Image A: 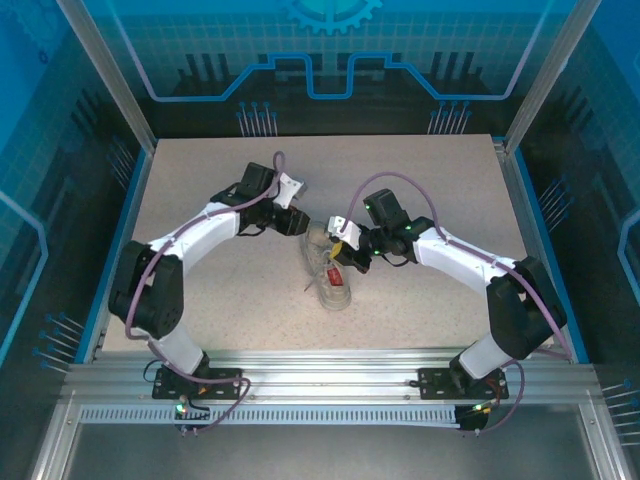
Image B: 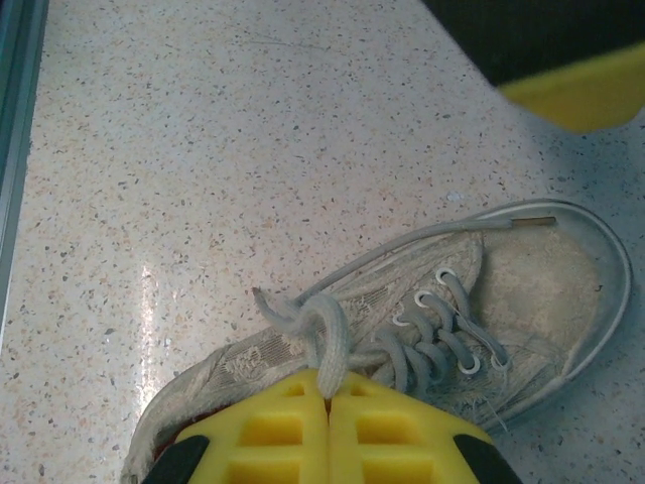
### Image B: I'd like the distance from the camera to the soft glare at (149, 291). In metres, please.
approximately 0.235 m

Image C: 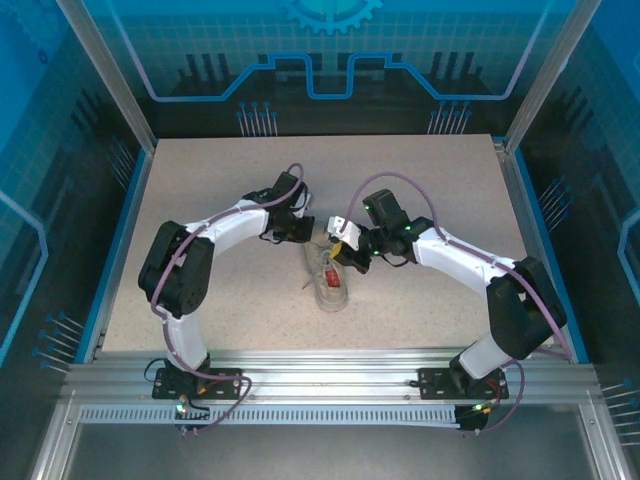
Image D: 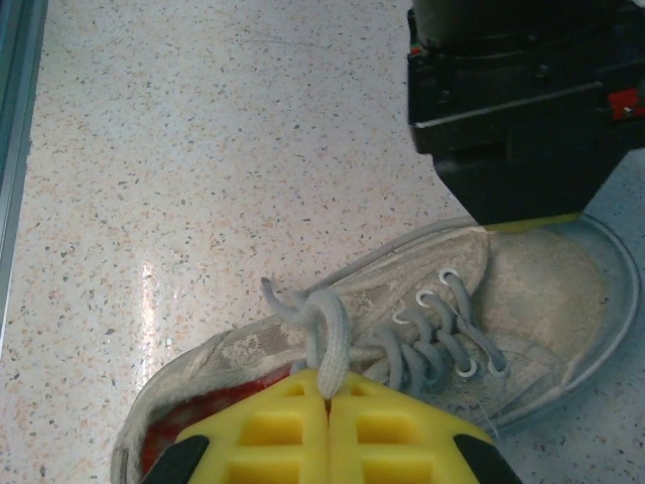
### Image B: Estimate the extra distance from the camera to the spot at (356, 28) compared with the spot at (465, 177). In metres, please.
approximately 0.058 m

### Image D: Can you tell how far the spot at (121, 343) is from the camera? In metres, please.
approximately 0.224 m

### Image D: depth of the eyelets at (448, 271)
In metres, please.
approximately 0.181 m

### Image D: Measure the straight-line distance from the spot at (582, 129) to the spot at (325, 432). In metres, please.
approximately 0.090 m

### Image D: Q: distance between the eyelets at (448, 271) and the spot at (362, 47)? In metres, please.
approximately 0.207 m

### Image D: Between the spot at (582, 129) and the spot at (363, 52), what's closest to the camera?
the spot at (582, 129)

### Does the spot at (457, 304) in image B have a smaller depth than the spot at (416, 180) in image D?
yep

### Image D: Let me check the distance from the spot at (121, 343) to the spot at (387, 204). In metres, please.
approximately 0.178 m

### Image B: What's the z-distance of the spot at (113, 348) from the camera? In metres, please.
approximately 0.223 m

